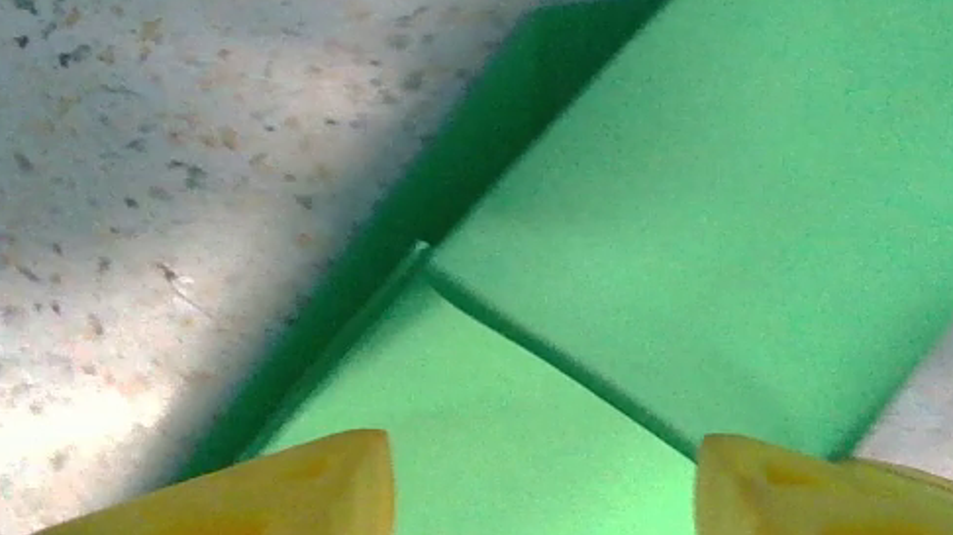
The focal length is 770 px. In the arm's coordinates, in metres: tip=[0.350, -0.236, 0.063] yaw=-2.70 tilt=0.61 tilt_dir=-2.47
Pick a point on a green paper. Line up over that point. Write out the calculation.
Green paper: at (777, 194)
Where the gripper would land: (415, 345)
Error right in the image ≈ 0.061 m
Error up in the image ≈ 0.019 m
Image right, in the arm's axes = (cos(yaw), sin(yaw)) = (cos(-2.70), sin(-2.70)) = (-0.904, -0.427)
Image up, in the arm's axes = (-sin(yaw), cos(yaw)) = (0.427, -0.904)
Move = error right × image right + error up × image up = 0.061 × (-0.904, -0.427) + 0.019 × (0.427, -0.904) = (-0.047, -0.043) m
Target = tip + move = (0.350, -0.236) + (-0.047, -0.043) = (0.303, -0.279) m
Length of the move = √((-0.047)² + (-0.043)²) = 0.064 m
Already lined up (within 0.02 m)? 0.064 ≥ 0.02, so no
